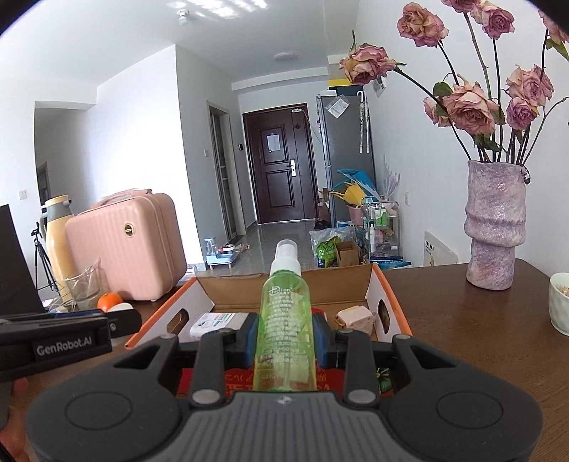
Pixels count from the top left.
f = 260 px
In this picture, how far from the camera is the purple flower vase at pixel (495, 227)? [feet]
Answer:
1 foot
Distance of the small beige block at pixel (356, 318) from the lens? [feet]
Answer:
1 foot
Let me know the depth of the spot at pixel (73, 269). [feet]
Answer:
2 feet
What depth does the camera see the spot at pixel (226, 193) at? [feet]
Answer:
12 feet
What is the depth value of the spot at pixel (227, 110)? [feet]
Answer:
12 feet
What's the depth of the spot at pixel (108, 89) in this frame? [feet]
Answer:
8 feet
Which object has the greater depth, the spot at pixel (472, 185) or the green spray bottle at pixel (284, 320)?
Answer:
the spot at pixel (472, 185)
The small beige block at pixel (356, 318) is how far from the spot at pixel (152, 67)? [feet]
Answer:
11 feet
